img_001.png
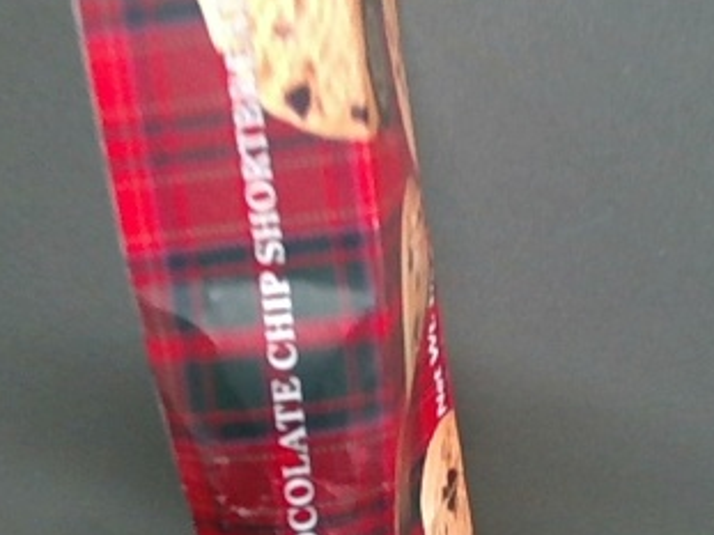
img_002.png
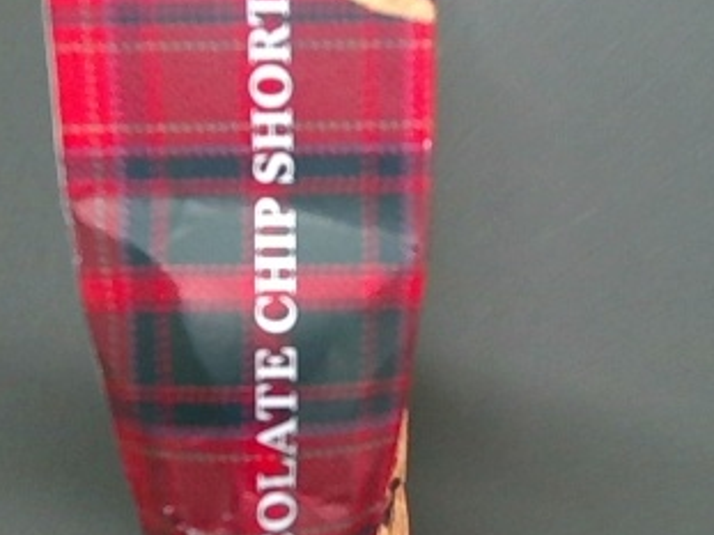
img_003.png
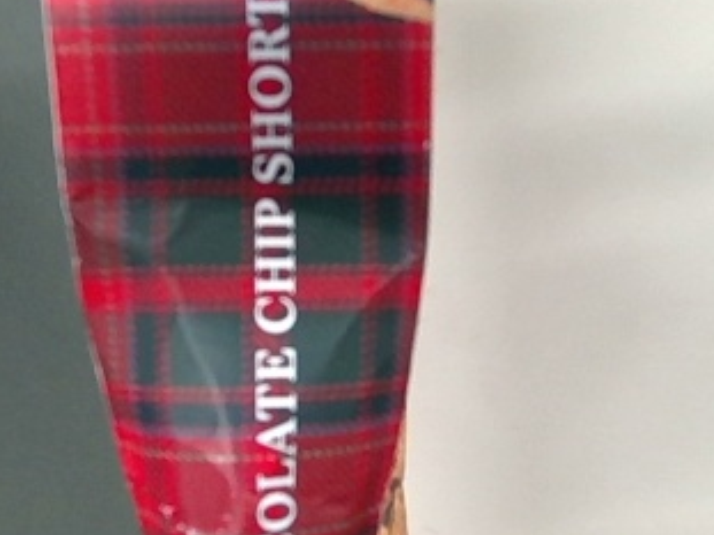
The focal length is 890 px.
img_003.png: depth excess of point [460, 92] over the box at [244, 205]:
22 cm.
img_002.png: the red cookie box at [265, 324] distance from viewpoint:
8 cm.
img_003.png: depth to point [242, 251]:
8 cm.
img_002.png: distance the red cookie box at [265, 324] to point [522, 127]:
8 cm.
